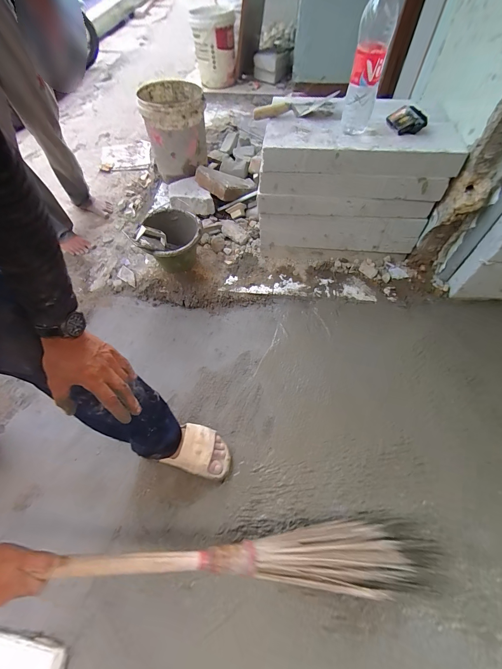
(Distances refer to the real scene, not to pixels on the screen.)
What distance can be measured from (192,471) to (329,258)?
0.960m

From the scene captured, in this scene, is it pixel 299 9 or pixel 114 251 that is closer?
pixel 114 251

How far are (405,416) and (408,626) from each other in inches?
18.82

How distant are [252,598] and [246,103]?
2.538 m

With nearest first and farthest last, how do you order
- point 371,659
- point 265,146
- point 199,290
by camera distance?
point 371,659 → point 265,146 → point 199,290

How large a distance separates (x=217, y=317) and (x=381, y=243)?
716mm

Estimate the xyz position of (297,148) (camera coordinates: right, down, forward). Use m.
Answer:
(0.141, -0.571, 0.869)

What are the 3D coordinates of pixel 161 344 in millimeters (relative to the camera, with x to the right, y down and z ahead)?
(-341, 38, 1077)

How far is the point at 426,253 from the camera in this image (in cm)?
110.8

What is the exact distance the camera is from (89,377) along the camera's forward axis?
0.435 meters

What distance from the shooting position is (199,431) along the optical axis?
82.2cm

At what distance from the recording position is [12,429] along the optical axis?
0.961m

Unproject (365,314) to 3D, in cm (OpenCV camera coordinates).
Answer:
(44.4, -7.9, 110.2)

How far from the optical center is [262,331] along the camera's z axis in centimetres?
106.2

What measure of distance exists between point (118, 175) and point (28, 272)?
5.608ft

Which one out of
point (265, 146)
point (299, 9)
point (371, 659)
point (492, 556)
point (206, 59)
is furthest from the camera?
point (206, 59)

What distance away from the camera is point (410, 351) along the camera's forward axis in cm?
98.4

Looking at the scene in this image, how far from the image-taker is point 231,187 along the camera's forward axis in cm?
126.9

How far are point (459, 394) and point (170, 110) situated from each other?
1.539 m

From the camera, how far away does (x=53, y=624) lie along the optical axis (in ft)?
2.192

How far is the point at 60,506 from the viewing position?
80.5 centimetres

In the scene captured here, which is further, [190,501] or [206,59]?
[206,59]
